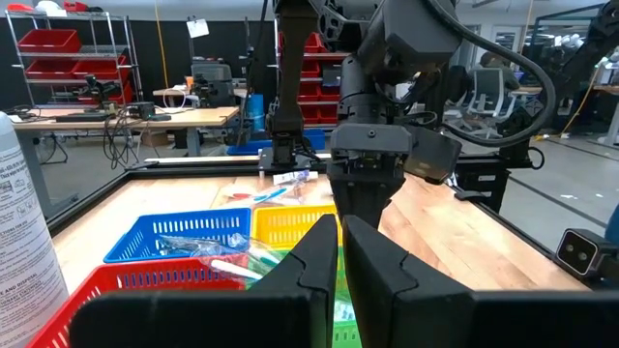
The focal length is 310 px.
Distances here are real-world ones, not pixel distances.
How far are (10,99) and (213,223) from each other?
168.32 inches

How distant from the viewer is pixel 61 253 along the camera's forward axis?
0.43 m

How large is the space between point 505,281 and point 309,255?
39.4 centimetres

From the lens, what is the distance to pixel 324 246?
0.259ft

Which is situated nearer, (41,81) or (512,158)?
(512,158)

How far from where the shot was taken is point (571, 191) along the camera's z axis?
2.89 m

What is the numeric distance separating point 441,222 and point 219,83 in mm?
2589

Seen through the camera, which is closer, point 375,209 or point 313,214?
point 375,209

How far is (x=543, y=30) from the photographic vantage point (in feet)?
12.75

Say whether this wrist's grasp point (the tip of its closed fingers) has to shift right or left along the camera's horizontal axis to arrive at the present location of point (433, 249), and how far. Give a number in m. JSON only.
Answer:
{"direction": "right", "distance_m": 0.161}

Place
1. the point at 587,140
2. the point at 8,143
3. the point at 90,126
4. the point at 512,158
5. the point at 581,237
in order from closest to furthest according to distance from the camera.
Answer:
1. the point at 8,143
2. the point at 581,237
3. the point at 512,158
4. the point at 90,126
5. the point at 587,140

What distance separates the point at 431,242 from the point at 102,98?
3070 mm

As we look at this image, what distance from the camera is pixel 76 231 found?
49.3 cm

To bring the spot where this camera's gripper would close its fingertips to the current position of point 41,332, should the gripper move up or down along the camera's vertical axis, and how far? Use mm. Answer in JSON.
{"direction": "down", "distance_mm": 99}

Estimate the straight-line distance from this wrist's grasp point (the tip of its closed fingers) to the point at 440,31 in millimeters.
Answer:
198

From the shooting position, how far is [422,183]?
70.0cm

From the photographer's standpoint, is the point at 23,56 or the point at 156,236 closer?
the point at 156,236

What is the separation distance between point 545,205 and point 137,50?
4.25m

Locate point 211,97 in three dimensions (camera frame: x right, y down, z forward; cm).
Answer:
(-86.9, -69.5, 269.0)

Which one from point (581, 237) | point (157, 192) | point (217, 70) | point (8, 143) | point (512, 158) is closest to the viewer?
point (8, 143)

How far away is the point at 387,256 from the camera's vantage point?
7.4 centimetres

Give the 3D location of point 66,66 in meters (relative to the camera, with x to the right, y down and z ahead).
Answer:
(-2.588, -1.175, 3.258)

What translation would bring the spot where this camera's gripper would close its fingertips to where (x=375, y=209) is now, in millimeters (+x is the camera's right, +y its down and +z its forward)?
(40, 6, 140)

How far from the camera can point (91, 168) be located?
3471 mm

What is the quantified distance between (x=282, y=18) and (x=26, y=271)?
1.564ft

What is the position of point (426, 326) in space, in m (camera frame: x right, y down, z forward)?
(0.017, 0.023, 0.047)

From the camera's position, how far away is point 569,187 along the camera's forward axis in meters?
2.99
